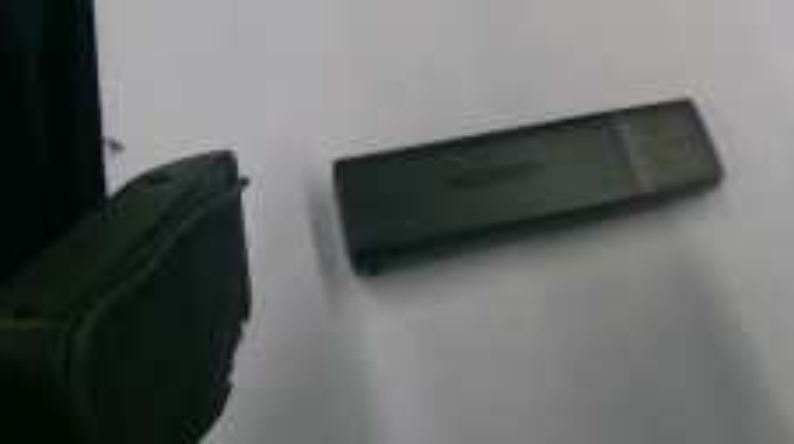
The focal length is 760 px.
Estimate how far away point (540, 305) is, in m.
0.118
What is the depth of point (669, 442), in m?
0.110
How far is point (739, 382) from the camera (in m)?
0.115
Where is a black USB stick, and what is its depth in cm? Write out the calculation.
Location: (459, 194)
Edge pixels: (340, 220), (704, 131)
Span in pixels = sqrt((704 - 340)**2 + (220 - 131)**2) = 375 px
True span ~ 6.0 cm
Depth = focal length * true span / span in pixels = 760 * 6.0 / 375 = 12.2 cm
